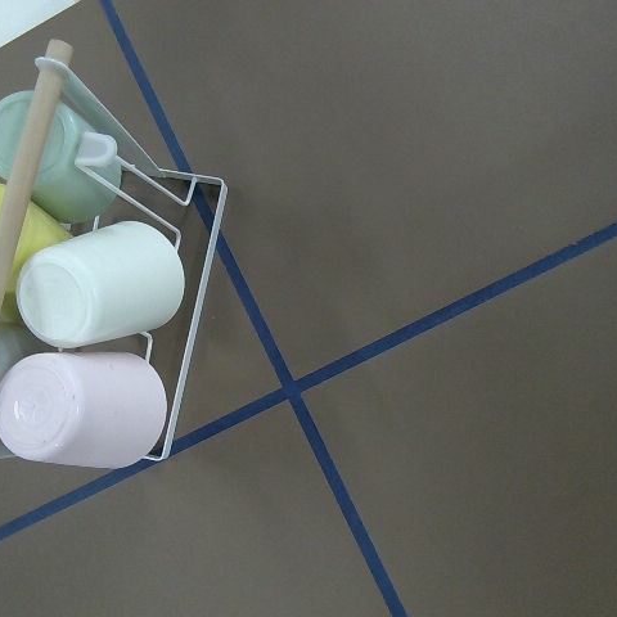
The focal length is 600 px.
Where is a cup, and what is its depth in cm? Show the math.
Pixel: (86, 410)
Endpoints: (80, 354), (80, 465)
Size in the image = 465 - 354 = 111 px
Actual size ~ 6.4 cm
Depth = focal length * actual size / size in the image = 600 * 6.4 / 111 = 34.6 cm
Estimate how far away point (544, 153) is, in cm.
45.0
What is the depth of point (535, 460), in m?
0.42
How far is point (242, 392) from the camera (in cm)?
46.4
